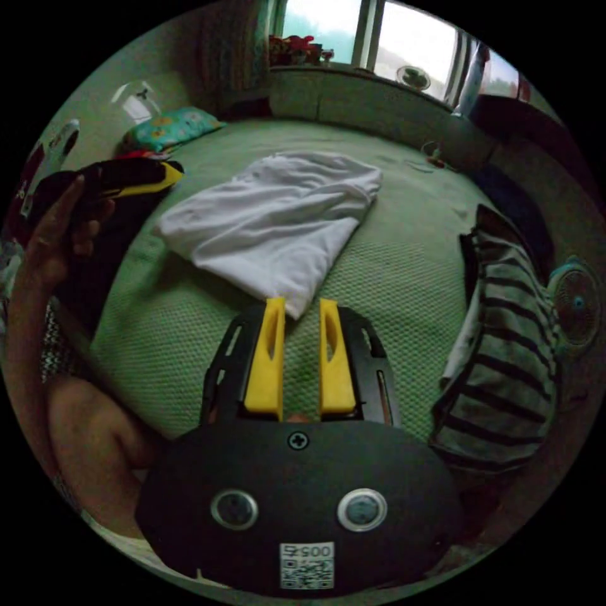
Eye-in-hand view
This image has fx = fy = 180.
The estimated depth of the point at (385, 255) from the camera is 27.7 cm.
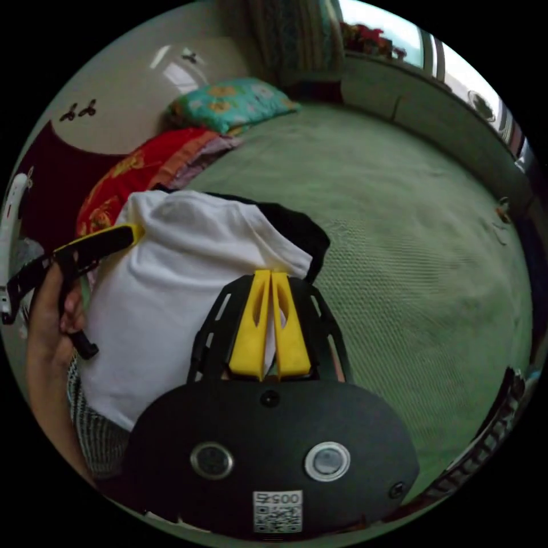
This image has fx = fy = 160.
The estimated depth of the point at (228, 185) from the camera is 36.1 cm.
